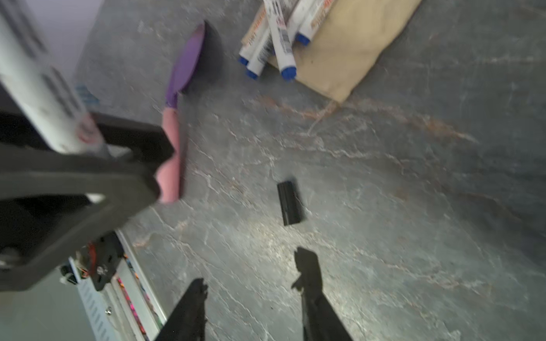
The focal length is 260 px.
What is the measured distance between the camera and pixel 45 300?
1.448 ft

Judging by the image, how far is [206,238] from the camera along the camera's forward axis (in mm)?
278

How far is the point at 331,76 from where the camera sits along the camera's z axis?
210mm

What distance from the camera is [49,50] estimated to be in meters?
0.063

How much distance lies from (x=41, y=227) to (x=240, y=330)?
0.197 metres

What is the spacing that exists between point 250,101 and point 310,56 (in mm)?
73

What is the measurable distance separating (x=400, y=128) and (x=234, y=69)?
0.570ft

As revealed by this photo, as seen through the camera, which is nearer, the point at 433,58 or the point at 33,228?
the point at 33,228

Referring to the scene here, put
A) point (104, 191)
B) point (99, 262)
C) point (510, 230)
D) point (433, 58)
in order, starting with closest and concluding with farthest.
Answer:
point (104, 191) < point (510, 230) < point (433, 58) < point (99, 262)

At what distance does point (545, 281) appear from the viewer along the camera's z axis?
0.161m

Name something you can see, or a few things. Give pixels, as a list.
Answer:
- pink handle (171, 127)

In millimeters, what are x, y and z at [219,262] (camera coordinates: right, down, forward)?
(-54, 84, 267)

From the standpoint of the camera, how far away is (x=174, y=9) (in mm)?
336

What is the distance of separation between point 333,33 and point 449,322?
0.207 metres

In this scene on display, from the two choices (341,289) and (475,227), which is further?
(341,289)

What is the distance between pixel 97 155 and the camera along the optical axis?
0.084 m

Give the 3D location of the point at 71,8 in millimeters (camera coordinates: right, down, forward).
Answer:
(-389, -293, 447)

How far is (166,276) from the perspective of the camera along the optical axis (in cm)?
30.5
